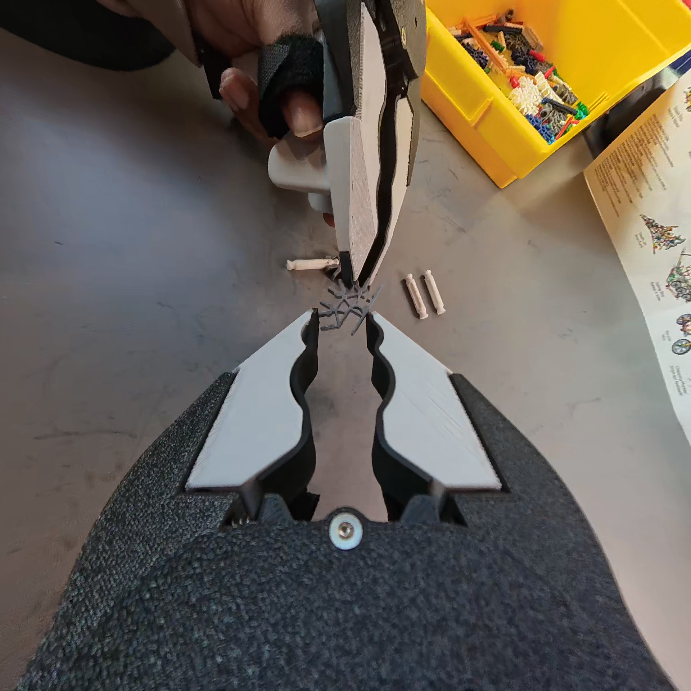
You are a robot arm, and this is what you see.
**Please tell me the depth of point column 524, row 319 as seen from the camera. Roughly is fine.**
24 cm from the camera.

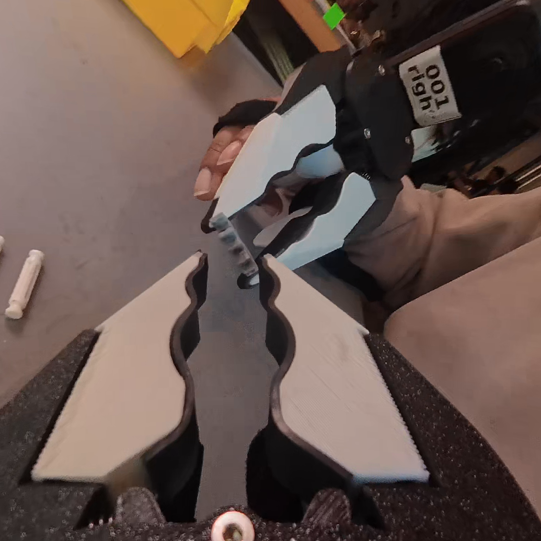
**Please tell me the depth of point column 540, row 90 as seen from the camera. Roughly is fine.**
19 cm from the camera.

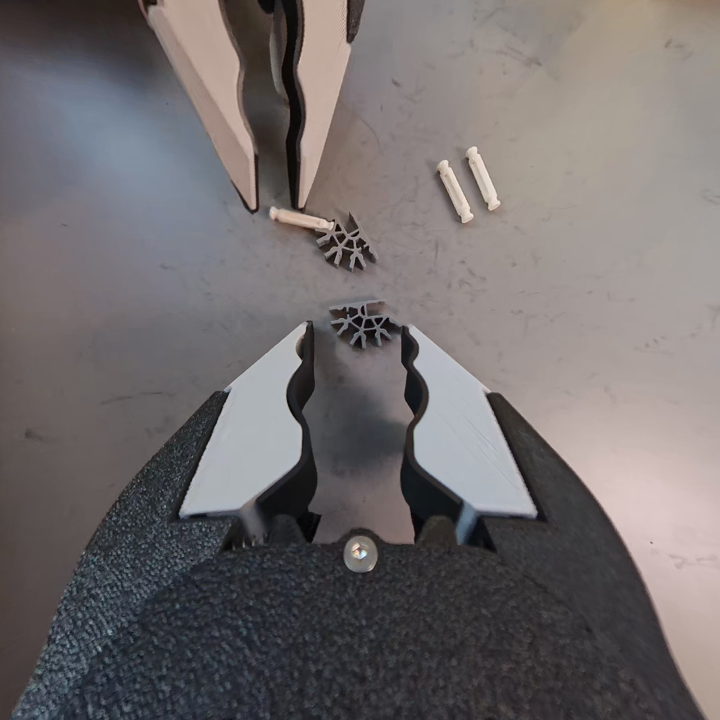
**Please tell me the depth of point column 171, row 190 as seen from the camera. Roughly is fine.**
16 cm from the camera.

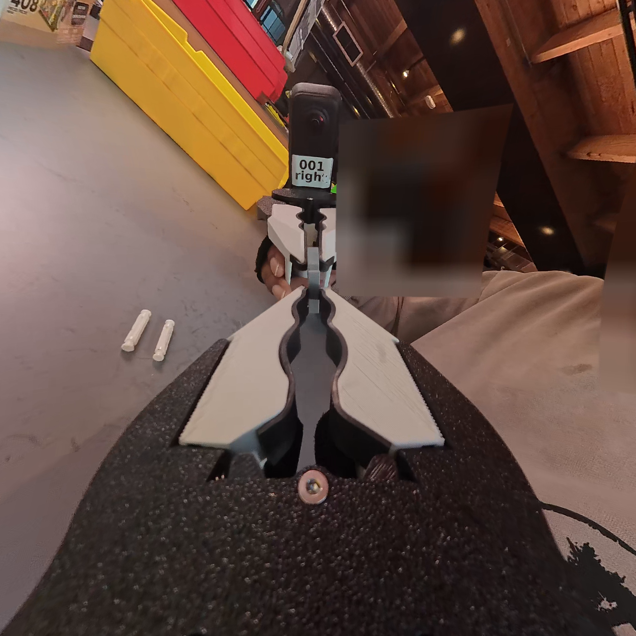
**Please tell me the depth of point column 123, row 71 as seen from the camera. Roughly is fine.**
36 cm from the camera.

